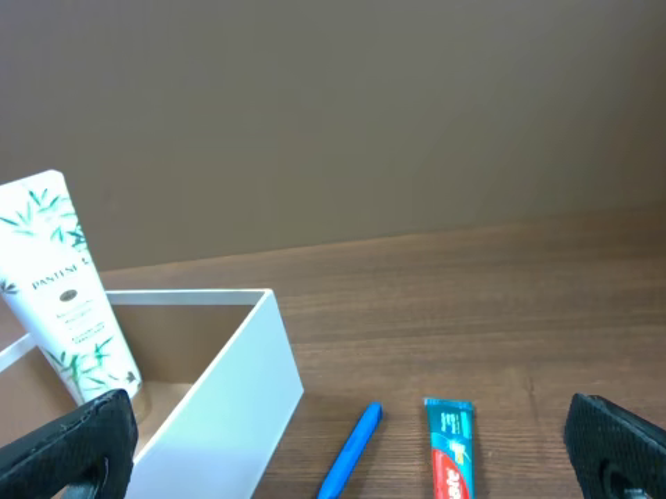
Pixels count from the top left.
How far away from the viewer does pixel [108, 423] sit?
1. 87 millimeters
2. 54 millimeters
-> 1. 87 millimeters
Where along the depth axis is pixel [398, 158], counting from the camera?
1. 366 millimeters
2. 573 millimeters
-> 2. 573 millimeters
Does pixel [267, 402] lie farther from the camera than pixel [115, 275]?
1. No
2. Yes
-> 1. No
